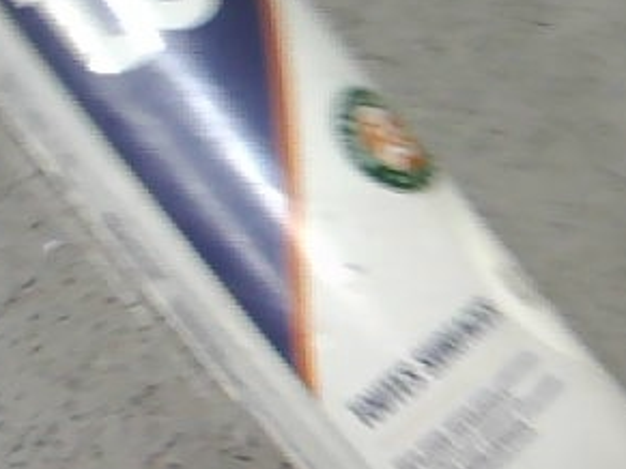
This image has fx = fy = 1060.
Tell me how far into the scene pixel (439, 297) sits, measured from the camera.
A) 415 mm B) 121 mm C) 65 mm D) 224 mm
D)
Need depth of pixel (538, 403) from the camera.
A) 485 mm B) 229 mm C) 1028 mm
B)
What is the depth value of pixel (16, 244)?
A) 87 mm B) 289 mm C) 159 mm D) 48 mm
B)
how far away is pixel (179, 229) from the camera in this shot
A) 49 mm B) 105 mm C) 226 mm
C)
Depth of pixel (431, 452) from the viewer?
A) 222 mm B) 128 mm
A)
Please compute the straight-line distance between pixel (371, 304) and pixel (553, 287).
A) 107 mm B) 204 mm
A)
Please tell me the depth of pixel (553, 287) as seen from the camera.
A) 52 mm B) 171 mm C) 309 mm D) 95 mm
C)
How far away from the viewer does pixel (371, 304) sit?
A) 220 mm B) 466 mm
A)
